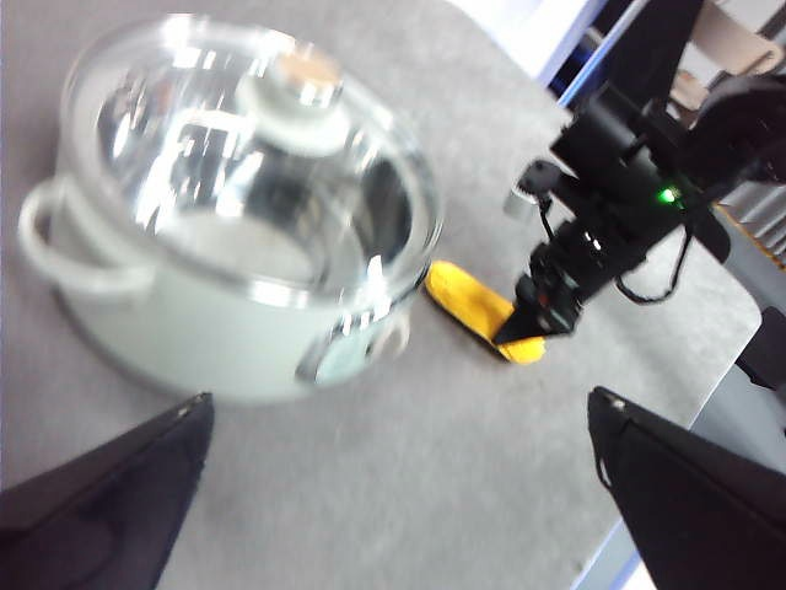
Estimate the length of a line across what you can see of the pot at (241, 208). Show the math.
True size ≈ 21.8 cm
Edge pixels: (57, 161), (425, 270)
Size in the image = sqrt((425 - 57)^2 + (270 - 161)^2) = 384 px
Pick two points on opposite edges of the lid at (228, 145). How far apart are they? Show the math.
True size ≈ 23.9 cm
Edge pixels: (74, 71), (433, 243)
Size in the image = sqrt((433 - 74)^2 + (243 - 71)^2) = 398 px
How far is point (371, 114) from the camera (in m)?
0.443
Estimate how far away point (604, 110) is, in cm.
38.9
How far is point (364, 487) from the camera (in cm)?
40.2
